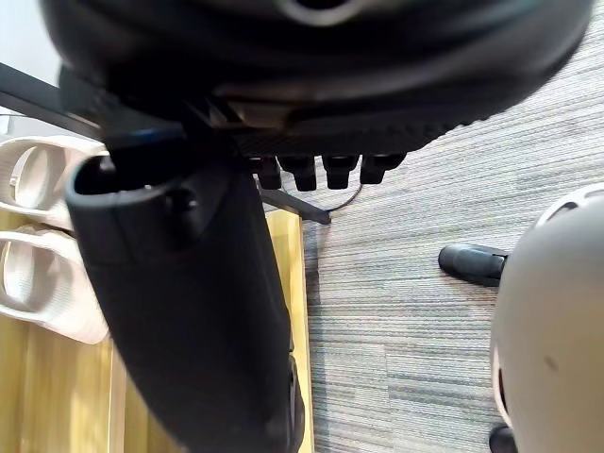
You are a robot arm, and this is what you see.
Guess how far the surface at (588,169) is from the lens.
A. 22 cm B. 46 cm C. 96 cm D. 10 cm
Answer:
B
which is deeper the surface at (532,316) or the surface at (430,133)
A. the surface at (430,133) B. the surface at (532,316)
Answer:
B
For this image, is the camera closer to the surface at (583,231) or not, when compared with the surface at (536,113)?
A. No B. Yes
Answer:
B
